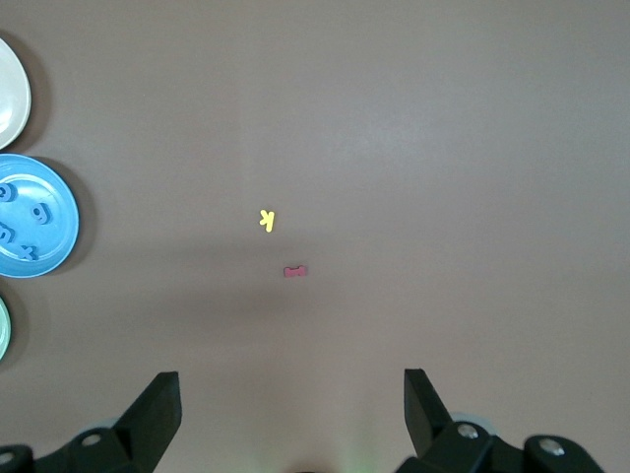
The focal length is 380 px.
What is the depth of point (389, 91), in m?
0.598
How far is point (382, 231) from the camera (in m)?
0.632
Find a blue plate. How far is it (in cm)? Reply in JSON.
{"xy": [37, 206], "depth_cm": 61.4}
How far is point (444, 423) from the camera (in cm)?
11.2
